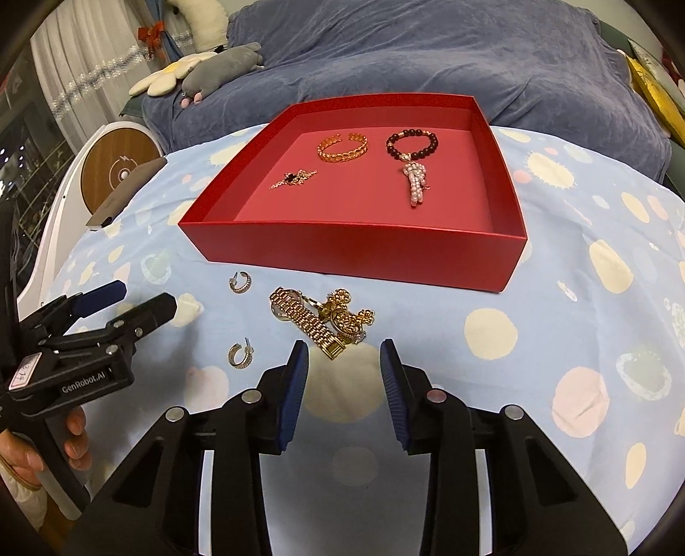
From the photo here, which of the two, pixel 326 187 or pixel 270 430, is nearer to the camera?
pixel 270 430

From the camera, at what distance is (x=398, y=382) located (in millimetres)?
85

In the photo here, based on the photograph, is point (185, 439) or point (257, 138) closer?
point (185, 439)

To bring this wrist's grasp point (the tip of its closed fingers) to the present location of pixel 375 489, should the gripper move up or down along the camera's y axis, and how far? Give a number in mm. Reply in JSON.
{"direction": "down", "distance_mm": 69}

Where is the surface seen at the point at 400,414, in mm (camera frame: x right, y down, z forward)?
(19, 45, 77)

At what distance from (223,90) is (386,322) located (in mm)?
1164

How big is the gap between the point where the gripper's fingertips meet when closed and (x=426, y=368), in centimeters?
4.7

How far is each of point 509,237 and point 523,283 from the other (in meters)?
0.063

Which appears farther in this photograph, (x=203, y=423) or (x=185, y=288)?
(x=185, y=288)

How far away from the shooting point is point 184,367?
6.23 inches

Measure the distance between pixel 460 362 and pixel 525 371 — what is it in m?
0.042

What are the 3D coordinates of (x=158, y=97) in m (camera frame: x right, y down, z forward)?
(-0.877, -0.861, 0.796)

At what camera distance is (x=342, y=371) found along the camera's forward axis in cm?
14.1

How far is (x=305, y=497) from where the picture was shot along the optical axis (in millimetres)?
101

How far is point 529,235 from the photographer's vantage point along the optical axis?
0.169 meters

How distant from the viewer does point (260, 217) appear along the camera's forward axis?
0.237 metres

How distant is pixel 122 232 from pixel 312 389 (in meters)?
0.400

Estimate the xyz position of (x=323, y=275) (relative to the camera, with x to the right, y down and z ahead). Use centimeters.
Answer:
(-1.4, -0.2, 18.4)

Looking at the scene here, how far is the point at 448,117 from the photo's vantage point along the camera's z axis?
0.260 metres

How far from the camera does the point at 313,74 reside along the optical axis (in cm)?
67.4

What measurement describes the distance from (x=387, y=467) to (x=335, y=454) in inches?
1.09

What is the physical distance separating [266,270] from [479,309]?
6.03 inches

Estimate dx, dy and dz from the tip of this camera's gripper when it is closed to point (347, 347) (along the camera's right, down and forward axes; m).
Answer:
(0.002, 0.004, 0.020)

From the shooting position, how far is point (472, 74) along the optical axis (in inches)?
19.93

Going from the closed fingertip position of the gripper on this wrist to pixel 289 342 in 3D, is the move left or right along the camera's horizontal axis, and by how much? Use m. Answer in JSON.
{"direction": "left", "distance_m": 0.034}

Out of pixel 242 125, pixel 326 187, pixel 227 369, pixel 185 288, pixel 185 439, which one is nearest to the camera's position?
pixel 185 439

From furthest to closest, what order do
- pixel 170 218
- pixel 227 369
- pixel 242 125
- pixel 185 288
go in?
pixel 242 125 > pixel 170 218 > pixel 185 288 > pixel 227 369
